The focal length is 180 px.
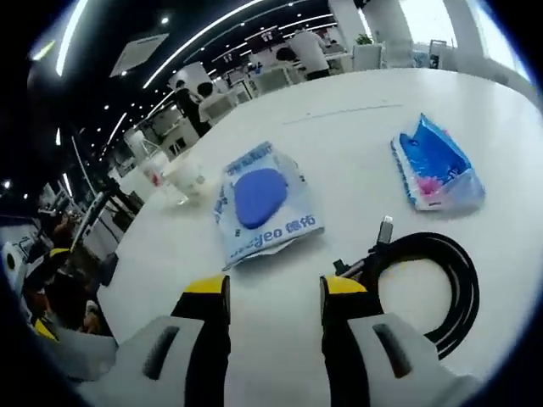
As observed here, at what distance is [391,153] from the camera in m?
0.202

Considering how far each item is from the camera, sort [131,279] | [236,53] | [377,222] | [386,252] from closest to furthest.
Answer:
[386,252] < [377,222] < [131,279] < [236,53]

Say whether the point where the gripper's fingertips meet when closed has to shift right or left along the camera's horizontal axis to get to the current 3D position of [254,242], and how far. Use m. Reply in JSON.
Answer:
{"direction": "left", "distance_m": 0.031}

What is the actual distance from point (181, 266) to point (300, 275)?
0.554 ft

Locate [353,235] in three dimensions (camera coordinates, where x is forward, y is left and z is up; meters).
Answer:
(0.152, -0.073, -0.032)

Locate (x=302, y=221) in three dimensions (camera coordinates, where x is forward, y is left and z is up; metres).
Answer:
(0.172, -0.027, -0.021)

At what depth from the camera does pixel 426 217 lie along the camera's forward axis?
0.125 meters

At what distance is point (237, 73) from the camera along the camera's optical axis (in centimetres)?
284.1

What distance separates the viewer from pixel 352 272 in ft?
0.381

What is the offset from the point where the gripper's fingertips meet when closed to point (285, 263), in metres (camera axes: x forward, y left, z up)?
(0.034, 0.001, -0.004)

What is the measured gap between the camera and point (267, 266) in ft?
0.549

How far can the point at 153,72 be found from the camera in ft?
10.748

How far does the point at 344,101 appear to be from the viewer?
0.395 m

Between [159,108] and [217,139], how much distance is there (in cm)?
612.7

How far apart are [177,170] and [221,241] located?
139 mm

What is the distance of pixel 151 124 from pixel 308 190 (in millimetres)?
6474

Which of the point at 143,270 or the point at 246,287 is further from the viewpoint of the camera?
the point at 143,270

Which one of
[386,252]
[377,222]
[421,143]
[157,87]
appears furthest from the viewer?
[157,87]

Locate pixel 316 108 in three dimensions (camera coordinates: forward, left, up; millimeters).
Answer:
(418, -111, 239)

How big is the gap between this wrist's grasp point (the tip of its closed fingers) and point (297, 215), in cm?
6.8

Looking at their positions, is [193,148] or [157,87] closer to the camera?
[193,148]

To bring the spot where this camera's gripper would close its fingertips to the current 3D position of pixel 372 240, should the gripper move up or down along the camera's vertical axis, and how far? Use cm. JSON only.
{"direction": "up", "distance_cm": 2.0}

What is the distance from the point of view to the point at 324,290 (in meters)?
0.086

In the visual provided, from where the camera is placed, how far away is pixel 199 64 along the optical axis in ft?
14.068

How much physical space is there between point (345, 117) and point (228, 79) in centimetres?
365.5

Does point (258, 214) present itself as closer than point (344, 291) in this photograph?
No

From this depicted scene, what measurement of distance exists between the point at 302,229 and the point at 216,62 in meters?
3.920
